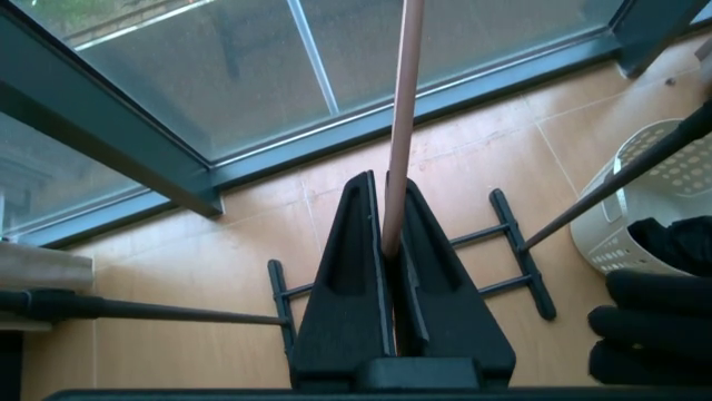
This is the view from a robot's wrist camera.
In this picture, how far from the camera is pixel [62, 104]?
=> 69.4cm
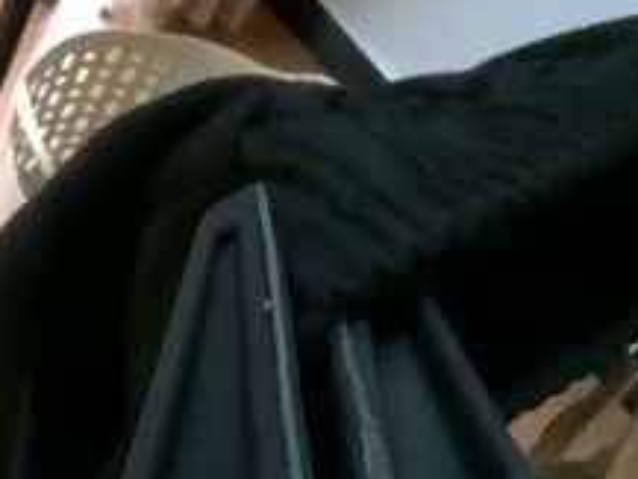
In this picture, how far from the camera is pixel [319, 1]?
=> 188.5cm
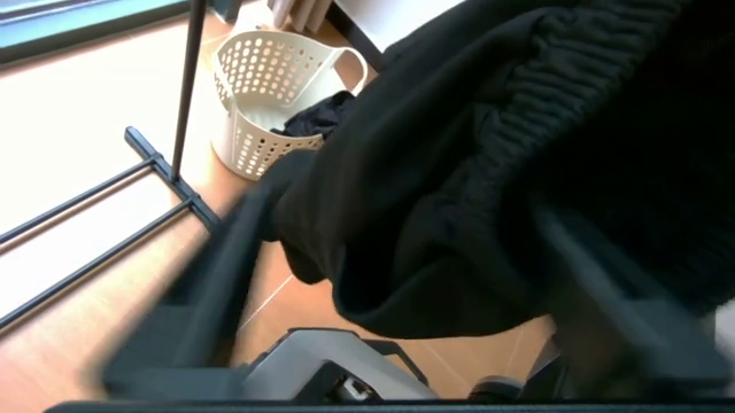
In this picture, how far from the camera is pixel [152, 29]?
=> 127.5cm
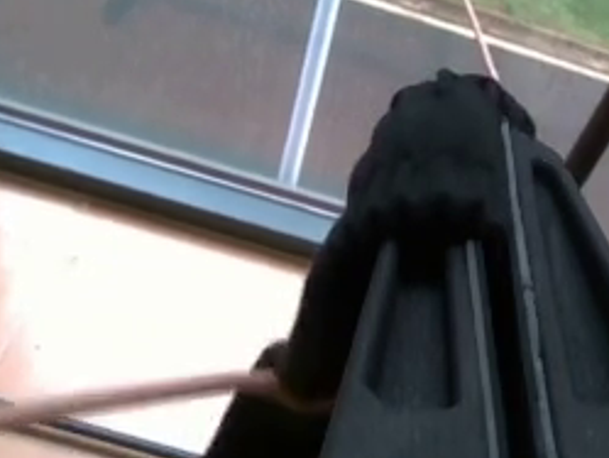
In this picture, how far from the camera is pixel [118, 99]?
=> 144.3cm
